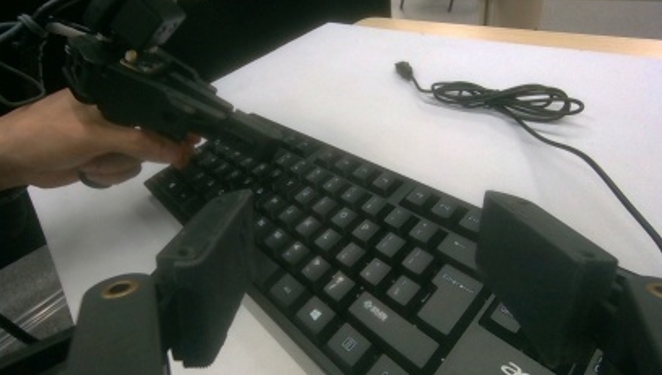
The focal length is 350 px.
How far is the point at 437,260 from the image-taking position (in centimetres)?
18.9

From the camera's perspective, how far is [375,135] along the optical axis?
0.33 m

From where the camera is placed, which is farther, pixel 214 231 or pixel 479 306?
pixel 479 306

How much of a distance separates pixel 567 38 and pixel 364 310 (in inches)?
17.91

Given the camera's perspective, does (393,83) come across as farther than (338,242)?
Yes

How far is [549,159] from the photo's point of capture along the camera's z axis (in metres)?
0.26

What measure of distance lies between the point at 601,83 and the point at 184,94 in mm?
354

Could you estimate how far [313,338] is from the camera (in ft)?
0.57

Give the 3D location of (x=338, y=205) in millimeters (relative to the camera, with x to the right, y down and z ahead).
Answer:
(5, 12, 236)

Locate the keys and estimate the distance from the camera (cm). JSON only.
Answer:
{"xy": [339, 237], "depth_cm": 21.5}

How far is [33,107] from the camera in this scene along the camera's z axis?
0.25 meters

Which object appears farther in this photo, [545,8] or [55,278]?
[545,8]

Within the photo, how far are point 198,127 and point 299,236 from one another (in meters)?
0.10

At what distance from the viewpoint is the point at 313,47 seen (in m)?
0.54

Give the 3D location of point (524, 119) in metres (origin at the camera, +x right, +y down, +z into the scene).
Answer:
(0.163, -0.057, 0.295)

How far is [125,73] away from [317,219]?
0.485ft

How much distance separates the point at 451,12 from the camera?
2329mm

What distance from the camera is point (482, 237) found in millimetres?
97

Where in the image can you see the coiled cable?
(510, 98)
